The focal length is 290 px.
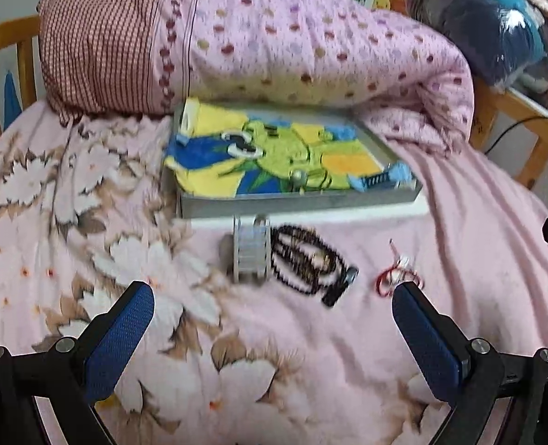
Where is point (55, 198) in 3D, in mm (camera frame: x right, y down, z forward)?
(-238, -21, 243)

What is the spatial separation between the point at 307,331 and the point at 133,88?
0.429 m

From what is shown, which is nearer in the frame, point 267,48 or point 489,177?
point 267,48

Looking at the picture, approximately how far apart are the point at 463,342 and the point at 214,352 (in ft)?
0.559

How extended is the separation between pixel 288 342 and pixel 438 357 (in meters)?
0.155

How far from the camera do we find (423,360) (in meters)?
0.078

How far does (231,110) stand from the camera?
0.466 m

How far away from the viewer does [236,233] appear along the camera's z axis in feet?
0.749

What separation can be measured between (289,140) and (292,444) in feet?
1.404

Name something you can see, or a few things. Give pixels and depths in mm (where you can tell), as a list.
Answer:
- blue watch band [380,181]
- cable [532,118]
- silver bracelet [251,253]
- grey tray [297,202]: 322 mm
- rolled pink dotted quilt [269,44]: 379 mm
- red cord bracelet [399,278]

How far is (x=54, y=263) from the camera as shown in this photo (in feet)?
0.654

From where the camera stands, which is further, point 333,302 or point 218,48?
point 218,48

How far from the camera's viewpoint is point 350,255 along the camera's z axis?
29.9 cm

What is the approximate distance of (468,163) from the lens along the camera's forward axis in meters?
0.532

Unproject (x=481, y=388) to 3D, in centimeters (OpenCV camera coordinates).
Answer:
(5.2, 4.3, 4.8)

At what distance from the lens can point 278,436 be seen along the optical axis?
0.494ft

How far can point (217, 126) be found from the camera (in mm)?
447

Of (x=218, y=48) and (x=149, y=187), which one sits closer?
(x=149, y=187)
